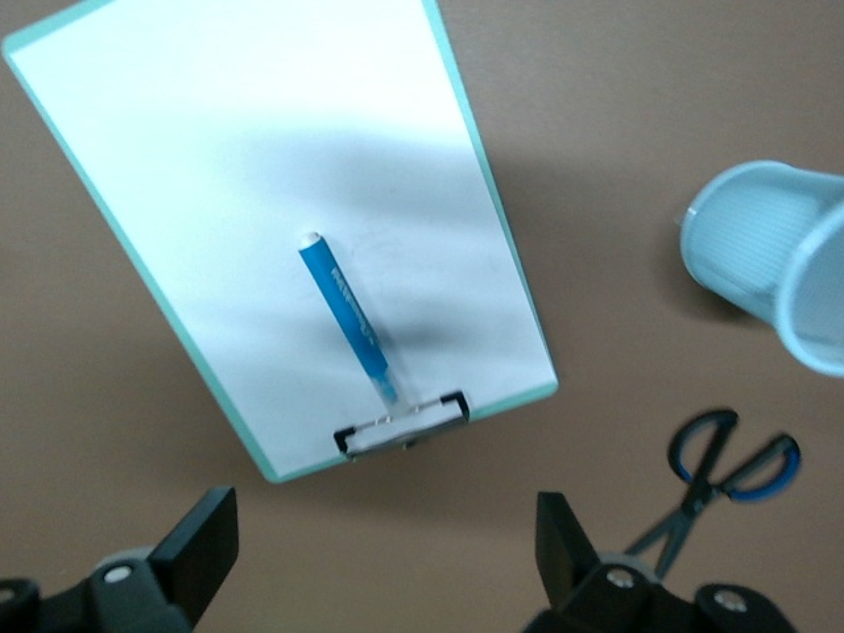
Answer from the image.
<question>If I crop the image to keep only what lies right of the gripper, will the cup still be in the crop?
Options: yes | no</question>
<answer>yes</answer>
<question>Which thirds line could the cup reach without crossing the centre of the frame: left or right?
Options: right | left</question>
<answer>right</answer>
